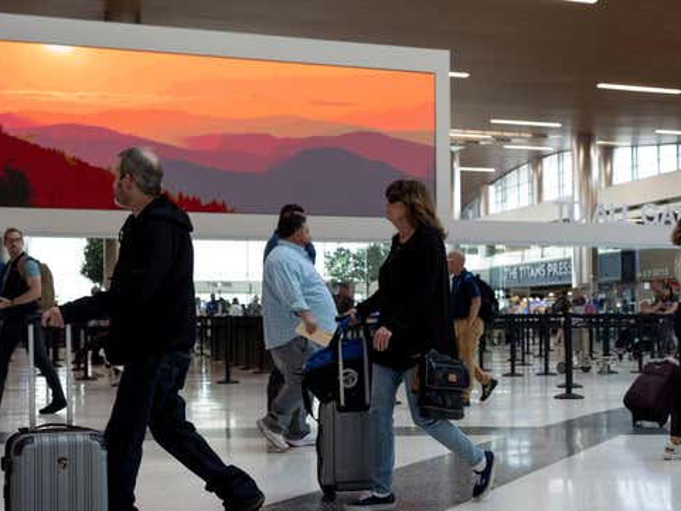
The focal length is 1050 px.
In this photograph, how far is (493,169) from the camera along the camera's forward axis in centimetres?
4556

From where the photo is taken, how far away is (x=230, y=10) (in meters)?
19.5

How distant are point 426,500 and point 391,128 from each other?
1041cm

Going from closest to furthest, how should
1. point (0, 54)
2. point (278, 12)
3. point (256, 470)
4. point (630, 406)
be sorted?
1. point (256, 470)
2. point (630, 406)
3. point (0, 54)
4. point (278, 12)

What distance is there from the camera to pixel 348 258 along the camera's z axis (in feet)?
51.1

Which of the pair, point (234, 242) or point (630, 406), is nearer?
point (630, 406)

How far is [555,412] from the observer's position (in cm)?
928

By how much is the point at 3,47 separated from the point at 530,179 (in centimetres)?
3585

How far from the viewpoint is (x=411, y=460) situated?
6281 mm

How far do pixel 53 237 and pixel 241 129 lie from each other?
2943 mm

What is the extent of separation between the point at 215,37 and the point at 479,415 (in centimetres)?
749

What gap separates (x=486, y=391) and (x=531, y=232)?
7.16 m

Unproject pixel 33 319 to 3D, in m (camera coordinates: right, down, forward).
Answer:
(-2.54, 0.53, 8.74)

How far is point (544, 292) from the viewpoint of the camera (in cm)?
2151

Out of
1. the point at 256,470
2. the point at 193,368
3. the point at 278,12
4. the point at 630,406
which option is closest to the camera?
the point at 256,470

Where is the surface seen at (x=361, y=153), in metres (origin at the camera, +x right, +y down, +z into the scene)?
(0.30, -1.45, 14.99)

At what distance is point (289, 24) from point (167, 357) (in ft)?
56.0

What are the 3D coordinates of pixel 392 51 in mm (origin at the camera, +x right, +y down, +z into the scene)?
(750, -2918, 15080)

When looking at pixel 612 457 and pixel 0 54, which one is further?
pixel 0 54

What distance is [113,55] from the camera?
14084 millimetres

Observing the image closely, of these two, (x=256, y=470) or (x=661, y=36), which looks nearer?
(x=256, y=470)

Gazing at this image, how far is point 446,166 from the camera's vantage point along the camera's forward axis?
15.1 meters

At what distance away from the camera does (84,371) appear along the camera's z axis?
14495 mm
